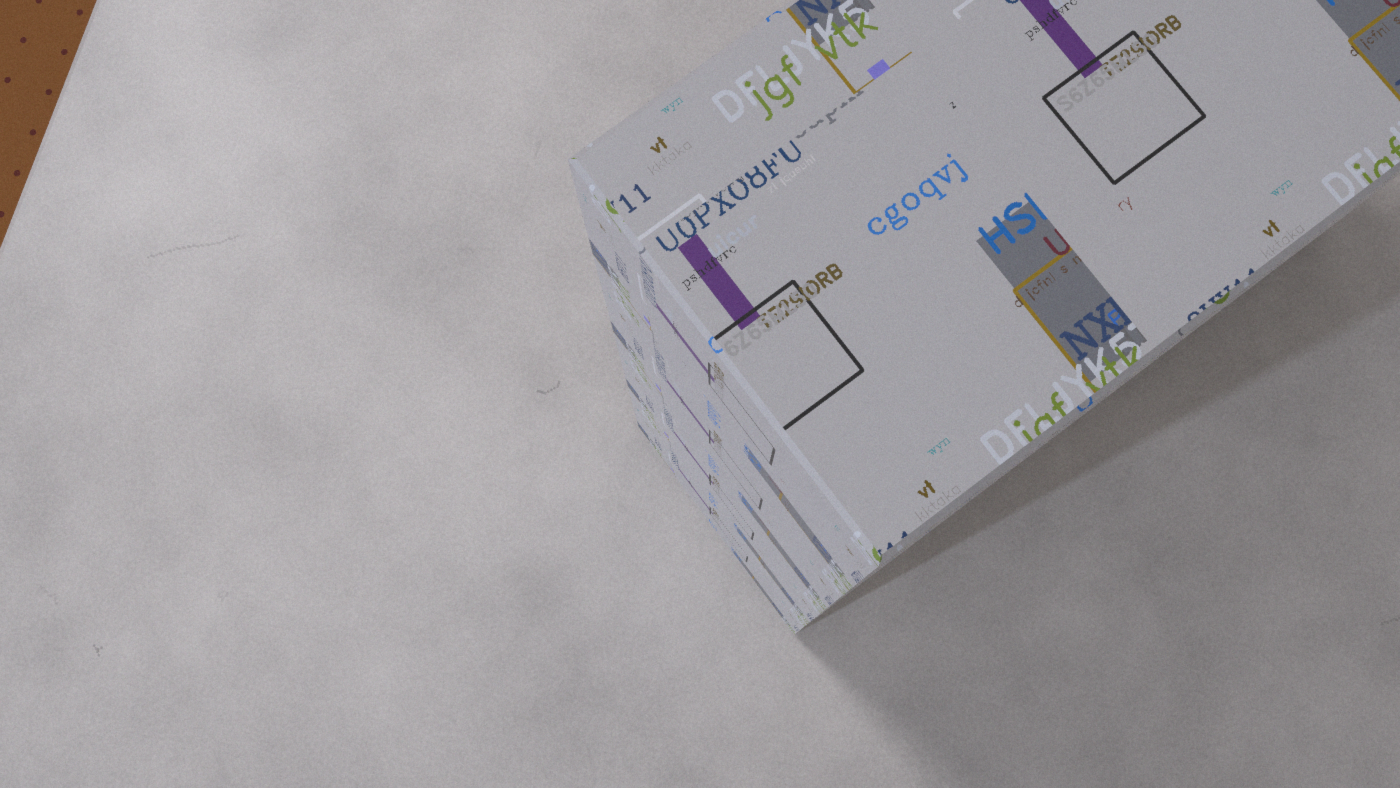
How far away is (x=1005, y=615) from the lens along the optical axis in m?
0.384

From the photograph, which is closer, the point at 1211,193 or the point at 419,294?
the point at 1211,193

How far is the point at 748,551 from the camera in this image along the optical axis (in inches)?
13.44

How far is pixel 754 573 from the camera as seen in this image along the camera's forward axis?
367mm

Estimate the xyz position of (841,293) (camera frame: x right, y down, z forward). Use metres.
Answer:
(0.016, -0.012, 0.194)

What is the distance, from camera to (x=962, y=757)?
378 millimetres

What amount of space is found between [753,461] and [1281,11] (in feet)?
0.290

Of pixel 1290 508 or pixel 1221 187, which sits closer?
pixel 1221 187

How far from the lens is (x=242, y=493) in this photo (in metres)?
0.390

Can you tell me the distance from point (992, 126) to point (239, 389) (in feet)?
0.806

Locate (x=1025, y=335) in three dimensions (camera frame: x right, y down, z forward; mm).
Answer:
(37, -7, 192)

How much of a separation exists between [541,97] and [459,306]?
0.182ft

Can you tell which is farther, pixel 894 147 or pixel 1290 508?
pixel 1290 508

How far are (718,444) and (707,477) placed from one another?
0.057 m

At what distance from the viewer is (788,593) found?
0.322m

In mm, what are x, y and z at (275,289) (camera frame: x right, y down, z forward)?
(-101, -25, 399)

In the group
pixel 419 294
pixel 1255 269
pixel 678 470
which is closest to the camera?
pixel 1255 269

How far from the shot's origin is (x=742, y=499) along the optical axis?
0.919 feet

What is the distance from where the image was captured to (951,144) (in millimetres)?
197

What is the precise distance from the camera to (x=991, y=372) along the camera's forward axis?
0.629 feet

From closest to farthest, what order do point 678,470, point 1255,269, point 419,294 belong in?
point 1255,269 → point 678,470 → point 419,294

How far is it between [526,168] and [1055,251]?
0.229 meters
